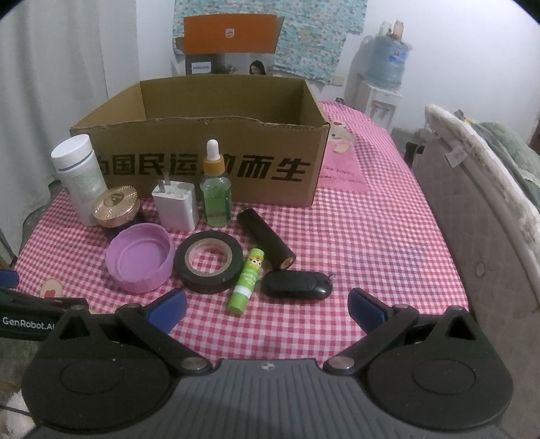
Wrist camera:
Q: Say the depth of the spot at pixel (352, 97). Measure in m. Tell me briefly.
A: The range from the camera to the spot at pixel (352, 97) is 1.668 m.
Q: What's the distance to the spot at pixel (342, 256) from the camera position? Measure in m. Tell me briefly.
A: The spot at pixel (342, 256) appears at a camera distance of 0.258 m.
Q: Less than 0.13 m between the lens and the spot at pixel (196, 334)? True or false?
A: false
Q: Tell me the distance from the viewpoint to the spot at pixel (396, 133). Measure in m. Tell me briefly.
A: The distance from the camera to the spot at pixel (396, 133) is 1.713 m.
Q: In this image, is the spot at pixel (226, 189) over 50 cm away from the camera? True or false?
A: false
